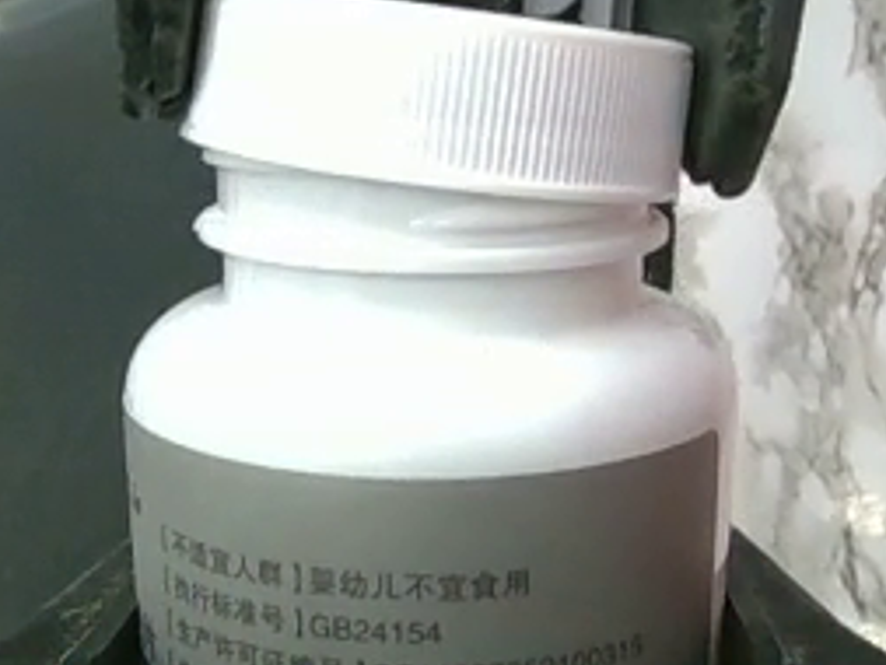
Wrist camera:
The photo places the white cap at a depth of 3.6 inches.
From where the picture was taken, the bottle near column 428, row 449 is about 3.7 inches away.
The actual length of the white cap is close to 1.4 inches.
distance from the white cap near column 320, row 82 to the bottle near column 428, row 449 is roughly 1.0 inches
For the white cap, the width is 0.5 inches.
